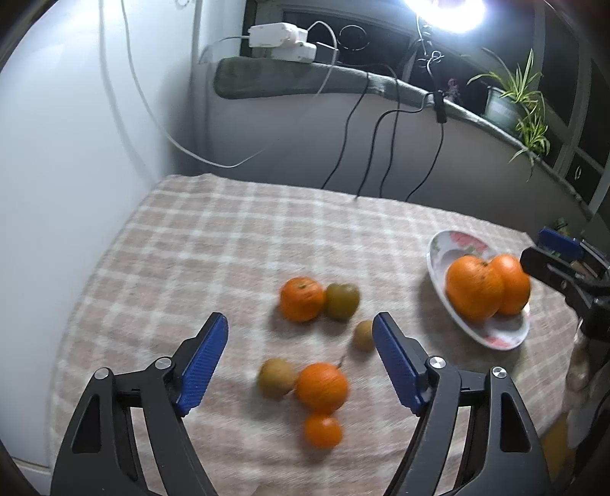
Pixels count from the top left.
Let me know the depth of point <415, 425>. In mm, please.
Seen from the camera, point <415, 425> lies at a depth of 132 mm.

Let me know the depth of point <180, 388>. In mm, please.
Seen from the camera, point <180, 388> lies at a depth of 61 mm.

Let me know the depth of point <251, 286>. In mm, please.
Seen from the camera, point <251, 286> lies at a depth of 216 mm.

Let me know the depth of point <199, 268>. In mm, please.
Seen from the camera, point <199, 268> lies at a depth of 221 mm.

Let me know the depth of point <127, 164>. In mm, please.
Seen from the camera, point <127, 164> lies at a depth of 239 mm.

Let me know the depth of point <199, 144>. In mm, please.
Seen from the camera, point <199, 144> lies at a depth of 435 mm.

